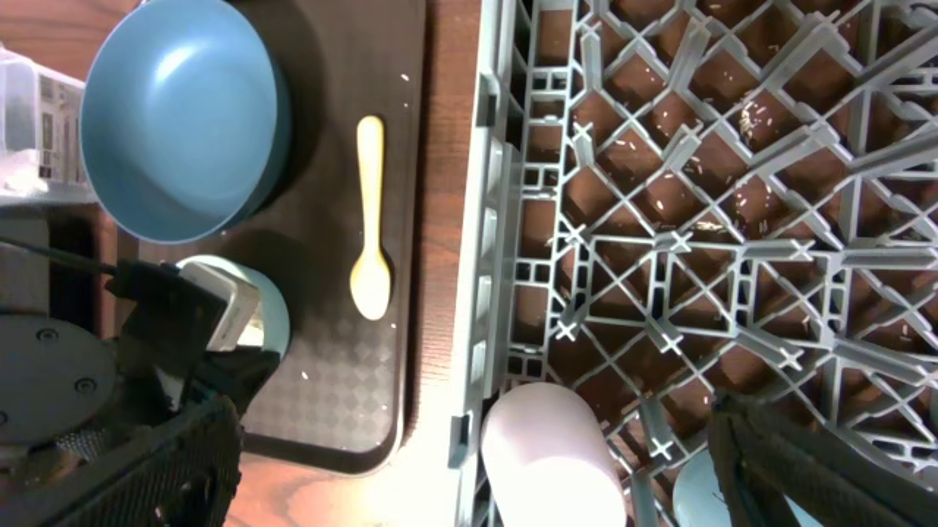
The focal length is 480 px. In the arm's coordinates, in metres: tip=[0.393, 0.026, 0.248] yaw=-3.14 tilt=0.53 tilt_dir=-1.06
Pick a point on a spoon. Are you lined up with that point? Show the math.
Spoon: at (370, 280)
Spot straight below the gripper: (560, 323)
Gap right in the image: about -0.149 m
Gap up in the image: about 0.026 m
Image right, in the arm's axes = (cos(yaw), sin(yaw)) = (cos(-3.14), sin(-3.14)) = (-1.000, -0.002)
Image up, in the arm's axes = (-sin(yaw), cos(yaw)) = (0.002, -1.000)
Move = gap right * image right + gap up * image up = -0.149 * (-1.000, -0.002) + 0.026 * (0.002, -1.000) = (0.149, -0.026) m
New position = tip + move = (0.393, 0.026) + (0.149, -0.026) = (0.542, 0.000) m
Length of the move = sqrt(0.149^2 + (-0.026)^2) = 0.151 m
Lined up (within 0.02 m)? 0.151 >= 0.02, so no
